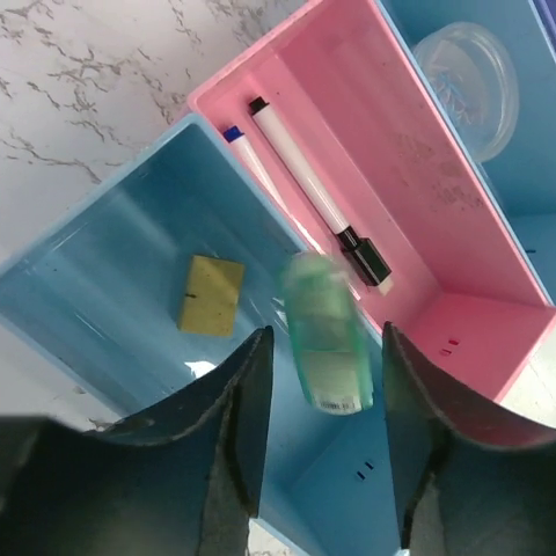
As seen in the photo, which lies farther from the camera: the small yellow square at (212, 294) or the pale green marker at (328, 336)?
The more distant is the small yellow square.
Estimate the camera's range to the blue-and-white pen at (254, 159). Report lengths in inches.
Somewhere near 7.8 in.
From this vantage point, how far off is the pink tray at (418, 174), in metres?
The camera is 0.202 m from the pink tray at (418, 174).
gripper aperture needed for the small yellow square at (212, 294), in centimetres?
I'd put it at 2.3 cm.
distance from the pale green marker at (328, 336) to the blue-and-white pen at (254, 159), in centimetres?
My estimate is 10.0 cm.
